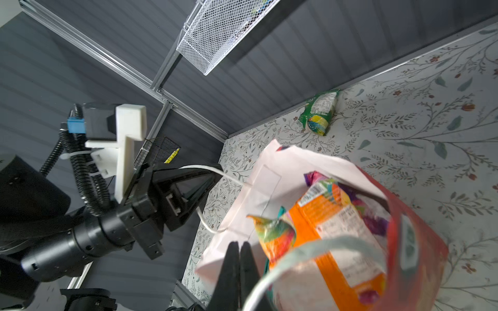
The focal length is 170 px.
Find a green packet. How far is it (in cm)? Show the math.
Position in the image: (315, 118)
Edge pixels: (306, 103), (332, 114)
Size in the image = √((332 − 306)² + (114 − 103)²) = 28 px
True size ≈ 9.2 cm
Distance = focal length × true size / size in the image = 170 × 9.2 / 28 = 55.9 cm
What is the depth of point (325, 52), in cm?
52.0
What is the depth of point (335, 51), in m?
0.51
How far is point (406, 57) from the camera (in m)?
0.46
